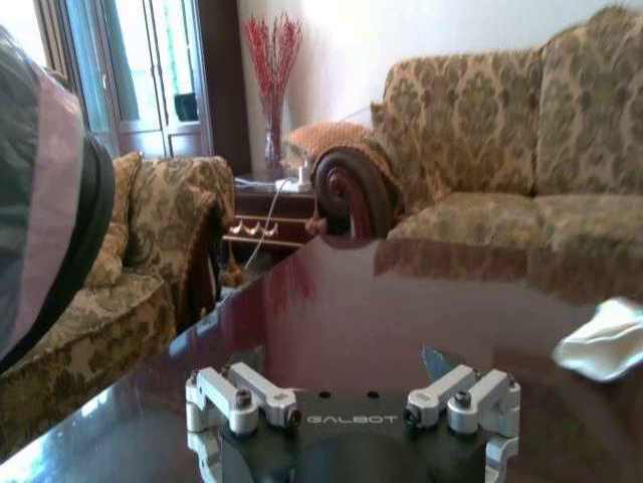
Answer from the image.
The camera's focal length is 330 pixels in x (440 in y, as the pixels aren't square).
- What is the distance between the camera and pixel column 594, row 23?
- 4.6 ft.
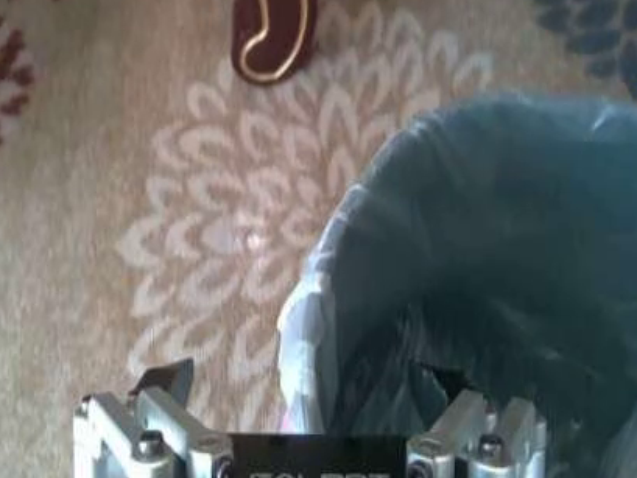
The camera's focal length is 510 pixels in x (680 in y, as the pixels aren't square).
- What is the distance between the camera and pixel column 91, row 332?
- 1.5 ft.
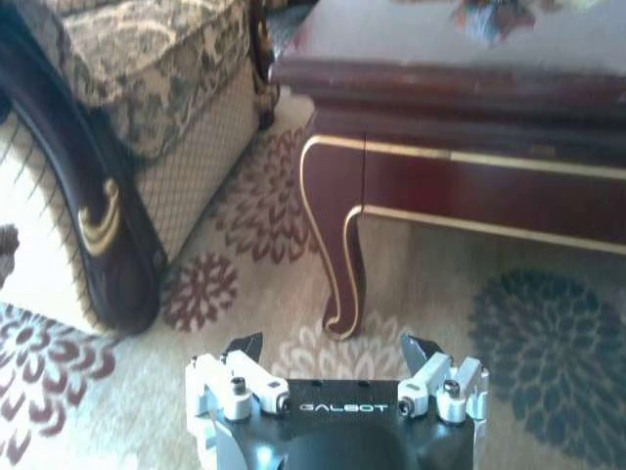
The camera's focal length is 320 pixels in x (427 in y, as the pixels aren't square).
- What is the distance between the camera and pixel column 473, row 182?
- 1.5 ft.
